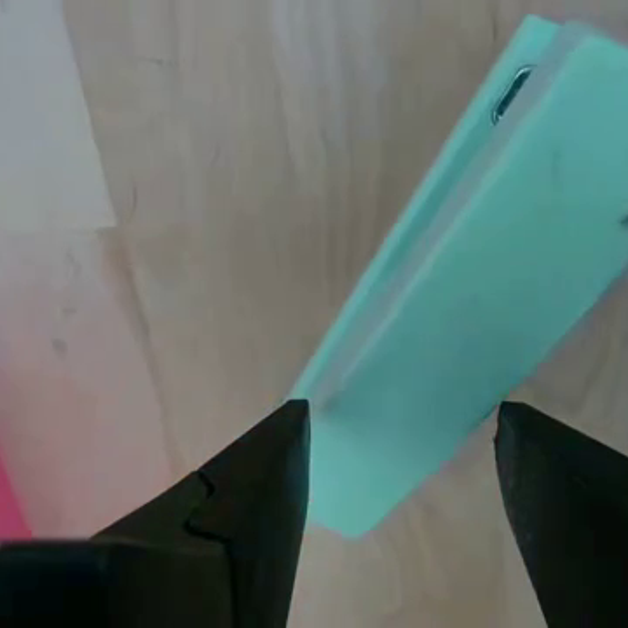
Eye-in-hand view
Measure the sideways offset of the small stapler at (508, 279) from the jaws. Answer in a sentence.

The left-right offset of the small stapler at (508, 279) with respect to the end effector is 1.5 cm right.

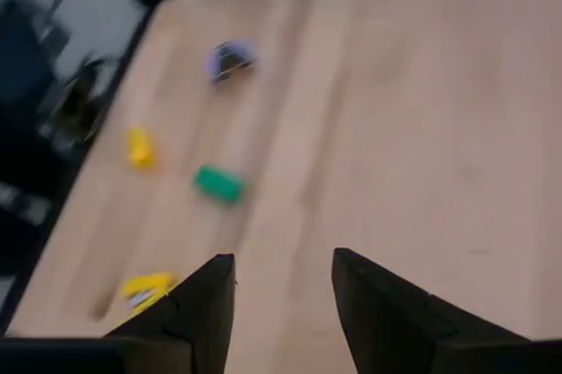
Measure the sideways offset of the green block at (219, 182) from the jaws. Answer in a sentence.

The left-right offset of the green block at (219, 182) with respect to the end effector is 3.4 cm left.

